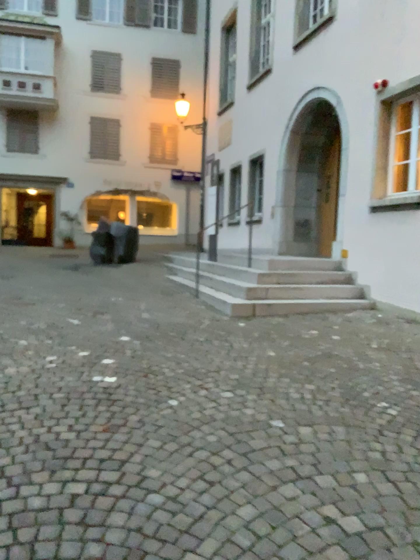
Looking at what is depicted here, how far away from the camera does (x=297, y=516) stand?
2082 mm

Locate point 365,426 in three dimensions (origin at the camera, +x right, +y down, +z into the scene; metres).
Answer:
(0.97, 0.95, 2.93)

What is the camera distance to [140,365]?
3.94 metres

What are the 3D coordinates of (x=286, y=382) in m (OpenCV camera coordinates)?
(0.60, 0.84, 3.63)

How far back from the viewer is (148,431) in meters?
2.81

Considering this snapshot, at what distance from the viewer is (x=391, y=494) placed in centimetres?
225

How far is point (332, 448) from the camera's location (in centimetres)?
265

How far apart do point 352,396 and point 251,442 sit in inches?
41.5

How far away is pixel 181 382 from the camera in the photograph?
359cm

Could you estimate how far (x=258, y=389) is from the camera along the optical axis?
137 inches

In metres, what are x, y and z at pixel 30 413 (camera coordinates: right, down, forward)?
(-1.14, 0.89, 3.01)

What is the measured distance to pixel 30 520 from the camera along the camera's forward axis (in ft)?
6.56

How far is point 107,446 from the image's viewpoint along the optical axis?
2.62 metres

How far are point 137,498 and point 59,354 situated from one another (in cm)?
224

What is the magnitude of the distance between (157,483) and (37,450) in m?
0.74

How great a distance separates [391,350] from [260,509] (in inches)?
111
